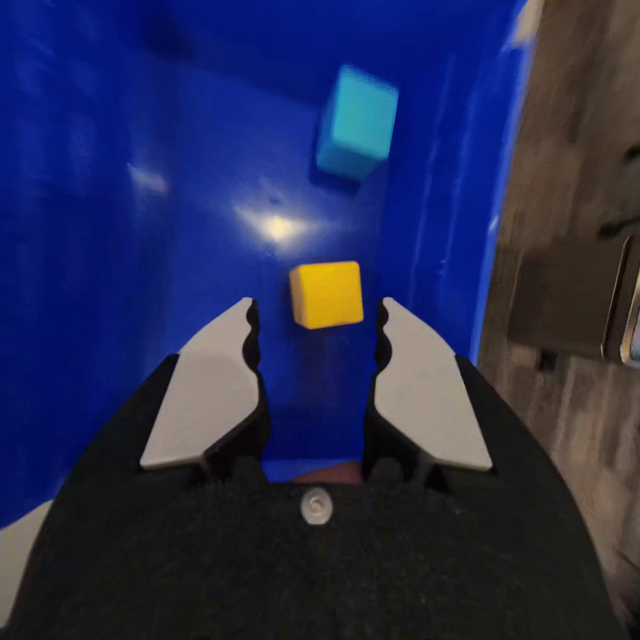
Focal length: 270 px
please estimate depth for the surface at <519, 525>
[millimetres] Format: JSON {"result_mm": 50}
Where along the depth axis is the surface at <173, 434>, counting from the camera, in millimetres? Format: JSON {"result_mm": 65}
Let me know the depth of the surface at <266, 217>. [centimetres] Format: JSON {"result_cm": 20.3}
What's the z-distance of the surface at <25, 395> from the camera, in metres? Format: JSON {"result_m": 0.113}
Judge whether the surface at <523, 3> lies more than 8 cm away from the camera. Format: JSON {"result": true}
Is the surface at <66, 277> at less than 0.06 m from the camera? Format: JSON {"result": false}
